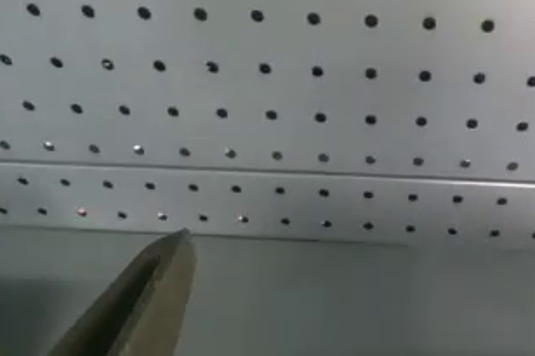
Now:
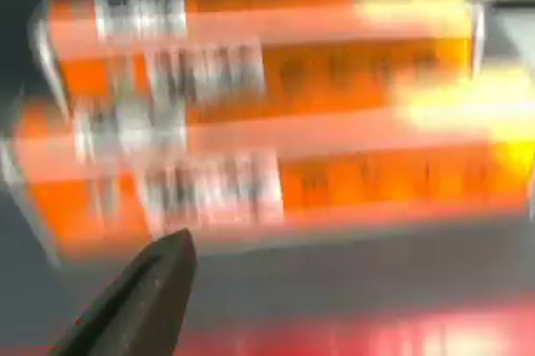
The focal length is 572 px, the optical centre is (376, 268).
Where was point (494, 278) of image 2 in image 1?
out of view
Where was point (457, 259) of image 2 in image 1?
out of view
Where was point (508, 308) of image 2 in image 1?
out of view
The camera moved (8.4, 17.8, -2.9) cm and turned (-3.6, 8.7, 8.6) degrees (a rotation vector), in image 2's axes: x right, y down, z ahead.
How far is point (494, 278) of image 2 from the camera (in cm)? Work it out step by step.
Match in image 1: out of view, so can't triangulate
Depth ≈ 21.7 cm
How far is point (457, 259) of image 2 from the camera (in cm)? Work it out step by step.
Match in image 1: out of view, so can't triangulate
Depth ≈ 22.3 cm
